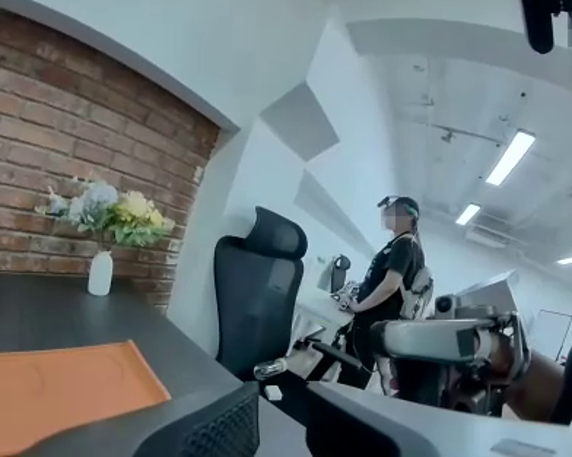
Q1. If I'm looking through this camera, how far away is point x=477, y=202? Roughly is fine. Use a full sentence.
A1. From the look of it, point x=477, y=202 is 358 cm from the camera.

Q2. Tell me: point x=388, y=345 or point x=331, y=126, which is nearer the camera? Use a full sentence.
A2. In the comparison between point x=388, y=345 and point x=331, y=126, the closer to the camera is point x=388, y=345.

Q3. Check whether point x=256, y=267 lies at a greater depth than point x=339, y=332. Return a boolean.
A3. False

